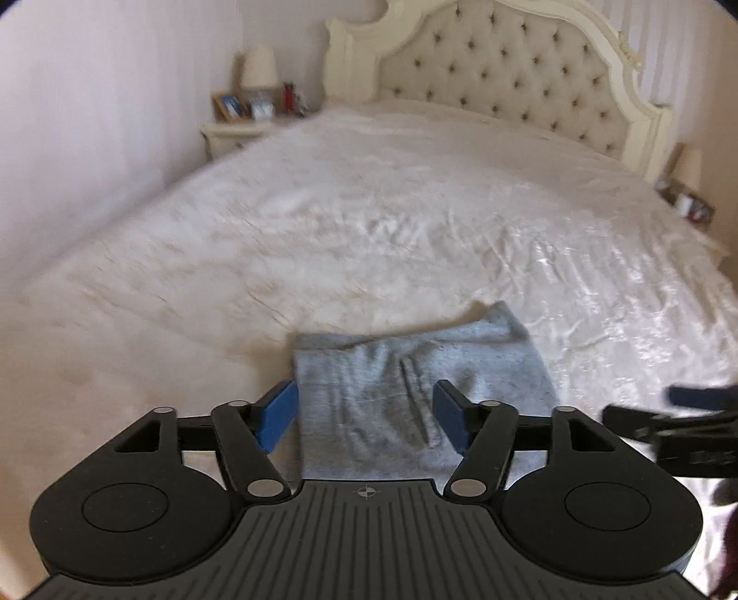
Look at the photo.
closest to lens, the spot at pixel (360,113) or the pants at (415,388)	pants at (415,388)
estimated depth of the nightstand at (235,134) (millimetres)	1497
distance camera to the lamp at (258,69) (millimetres)	1487
farther object (the cream tufted headboard at (517,74) | the large bed at (415,240))	cream tufted headboard
distance camera to the spot at pixel (414,574) (millimetres)	42
real distance the spot at pixel (414,574) to the lamp at (258,69) (millimetres)	2095
